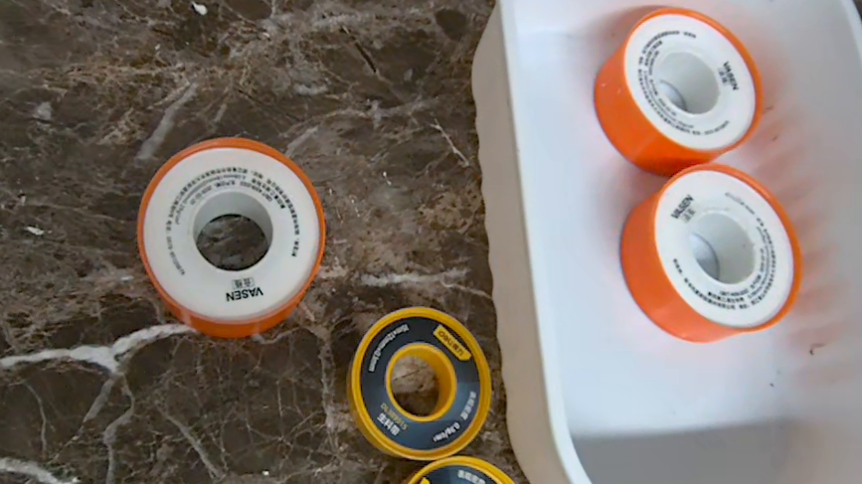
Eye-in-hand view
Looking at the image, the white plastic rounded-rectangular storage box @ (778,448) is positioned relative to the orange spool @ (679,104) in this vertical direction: down.
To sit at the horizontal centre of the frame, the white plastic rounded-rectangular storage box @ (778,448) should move left.
